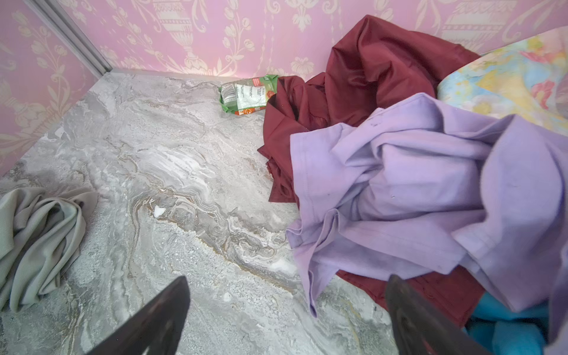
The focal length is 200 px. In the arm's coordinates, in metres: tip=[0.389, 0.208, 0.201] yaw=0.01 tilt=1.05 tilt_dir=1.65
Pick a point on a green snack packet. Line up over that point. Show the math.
Green snack packet: at (247, 95)
Going straight down, the gripper lands at: (299, 302)
Error right in the image ≈ -0.087 m
Error up in the image ≈ 0.330 m
Image right, in the arm's axes = (cos(yaw), sin(yaw)) = (cos(0.01), sin(0.01)) = (1.000, 0.010)
Image up, in the arm's axes = (-sin(yaw), cos(yaw)) = (-0.010, 1.000)
Move = error right × image right + error up × image up = -0.087 × (1.000, 0.010) + 0.330 × (-0.010, 1.000) = (-0.090, 0.329) m
Goal = tip + move = (0.389, 0.208) + (-0.090, 0.329) = (0.299, 0.537) m
Length of the move = √((-0.090)² + 0.329²) = 0.341 m
Lined up before the move (within 0.02 m)? 0.341 ≥ 0.02, so no
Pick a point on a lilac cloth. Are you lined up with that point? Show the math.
Lilac cloth: at (415, 184)
Going straight down, the gripper lands at: (299, 302)
Error right in the image ≈ 0.120 m
Error up in the image ≈ 0.086 m
Image right, in the arm's axes = (cos(yaw), sin(yaw)) = (cos(0.01), sin(0.01)) = (1.000, 0.010)
Image up, in the arm's axes = (-sin(yaw), cos(yaw)) = (-0.010, 1.000)
Move = error right × image right + error up × image up = 0.120 × (1.000, 0.010) + 0.086 × (-0.010, 1.000) = (0.119, 0.087) m
Goal = tip + move = (0.389, 0.208) + (0.119, 0.087) = (0.508, 0.295) m
Length of the move = √(0.119² + 0.087²) = 0.147 m
Lined up (within 0.02 m)? 0.147 ≥ 0.02, so no
